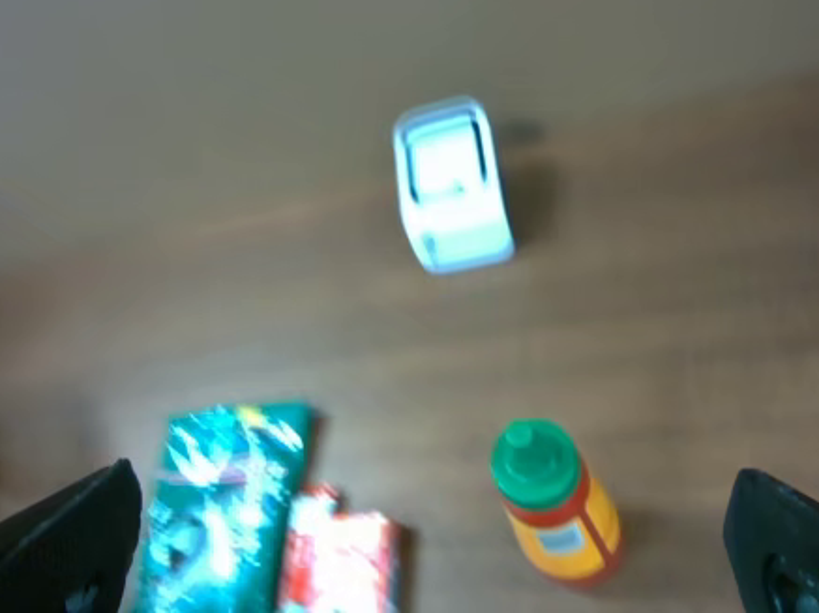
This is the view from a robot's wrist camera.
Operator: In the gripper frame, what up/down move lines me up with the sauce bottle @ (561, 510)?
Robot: down 14.7 centimetres
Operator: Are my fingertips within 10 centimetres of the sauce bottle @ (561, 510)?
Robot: no
